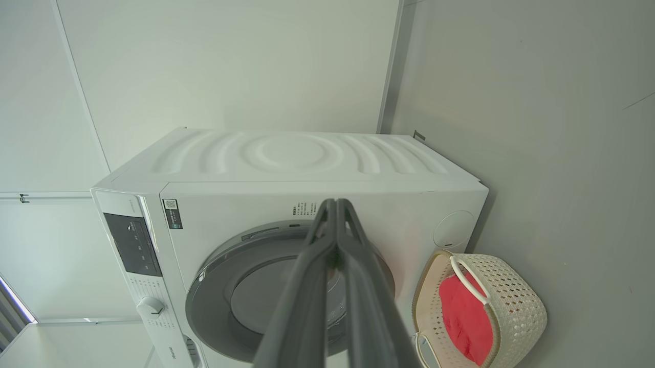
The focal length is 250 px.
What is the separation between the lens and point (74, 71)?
70.3 cm

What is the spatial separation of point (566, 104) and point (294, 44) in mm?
692

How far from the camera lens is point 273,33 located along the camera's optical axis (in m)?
0.763

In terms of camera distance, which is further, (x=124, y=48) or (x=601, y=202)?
(x=124, y=48)

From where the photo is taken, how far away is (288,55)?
0.780 meters

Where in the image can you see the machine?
(306, 163)

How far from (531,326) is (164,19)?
105.6 cm

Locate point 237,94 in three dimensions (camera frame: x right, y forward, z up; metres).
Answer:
(-0.286, 0.821, 0.286)

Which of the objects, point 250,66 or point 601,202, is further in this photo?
point 250,66

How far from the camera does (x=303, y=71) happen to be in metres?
0.792

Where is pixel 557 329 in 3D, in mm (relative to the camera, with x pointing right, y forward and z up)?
(340, 349, -216)

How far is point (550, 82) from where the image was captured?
1.136ft

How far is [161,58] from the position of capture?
0.720 metres

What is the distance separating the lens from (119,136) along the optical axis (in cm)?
80.4

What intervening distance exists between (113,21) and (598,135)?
1.062 meters

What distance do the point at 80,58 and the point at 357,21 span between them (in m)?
0.815

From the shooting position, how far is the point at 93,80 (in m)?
0.719
